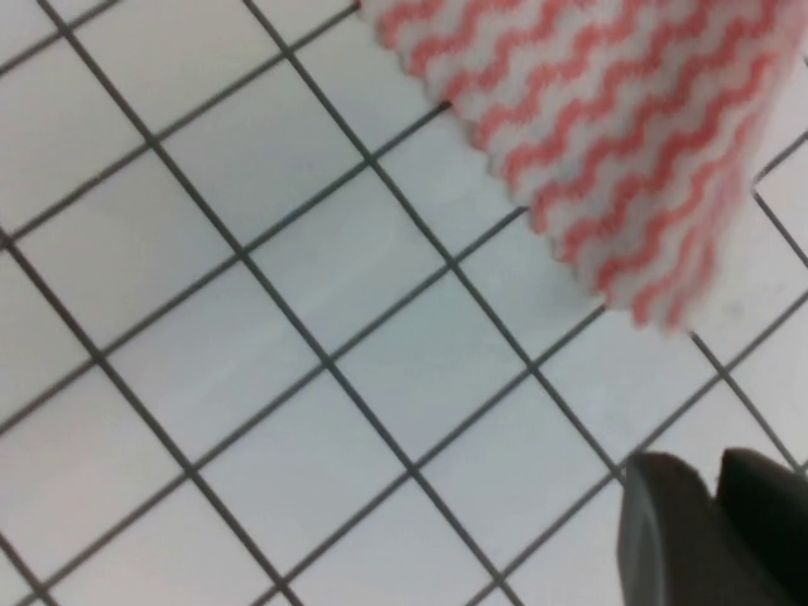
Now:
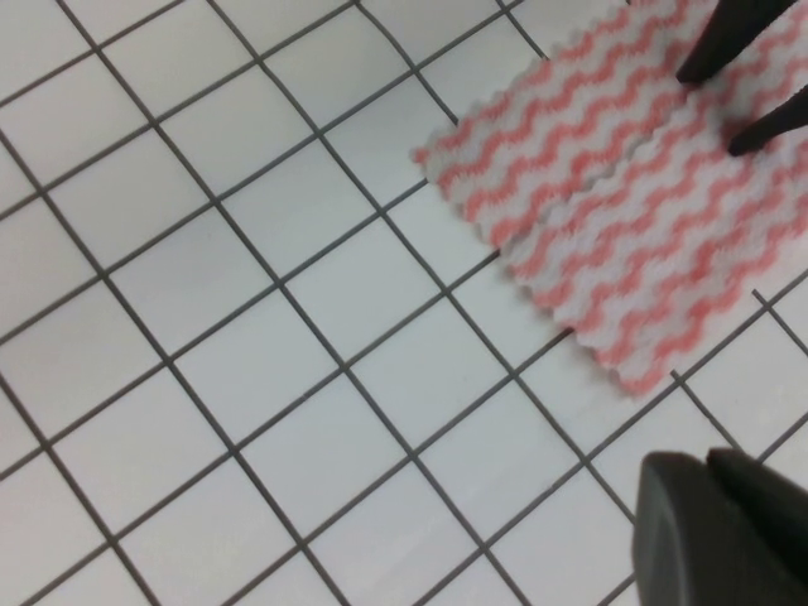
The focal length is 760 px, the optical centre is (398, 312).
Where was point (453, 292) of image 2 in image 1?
[297, 54]
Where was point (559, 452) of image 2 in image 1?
[422, 253]
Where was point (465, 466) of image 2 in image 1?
[307, 268]
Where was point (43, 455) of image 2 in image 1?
out of view
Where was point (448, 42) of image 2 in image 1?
out of view
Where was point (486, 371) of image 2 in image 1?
[339, 157]
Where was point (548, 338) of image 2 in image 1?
[418, 118]
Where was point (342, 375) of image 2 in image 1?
[151, 151]
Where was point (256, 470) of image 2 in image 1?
[36, 267]
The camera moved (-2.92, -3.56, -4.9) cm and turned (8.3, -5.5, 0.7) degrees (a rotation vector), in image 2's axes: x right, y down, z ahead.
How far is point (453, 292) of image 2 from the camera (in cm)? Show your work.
In image 1: (297, 54)
Lens distortion: small
Corrected for the turn = (297, 54) rotated by (-8.3, 5.5, -0.7) degrees = (371, 174)
Parallax in y = 174 − 292 = -118 px
Pixels from centre = 174 − 312 = -138 px
Depth = (focal length × move down − pixels from centre × move ahead) ÷ parallax = (760 × (-3.56) − (-138) × (-4.9)) ÷ (-118) = (-2705.6 − 676.2) ÷ (-118) = -3381.8 ÷ (-118) = 28.7 cm
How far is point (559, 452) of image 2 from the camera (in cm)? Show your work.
In image 1: (422, 253)
Lens distortion: small
Corrected for the turn = (422, 253) rotated by (-8.3, 5.5, -0.7) degrees = (496, 363)
Parallax in y = 363 − 452 = -89 px
Pixels from centre = 363 − 312 = 51 px
Depth = (focal length × move down − pixels from centre × move ahead) ÷ parallax = (760 × (-3.56) − 51 × (-4.9)) ÷ (-89) = (-2705.6 − (-249.9)) ÷ (-89) = -2455.7 ÷ (-89) = 27.6 cm
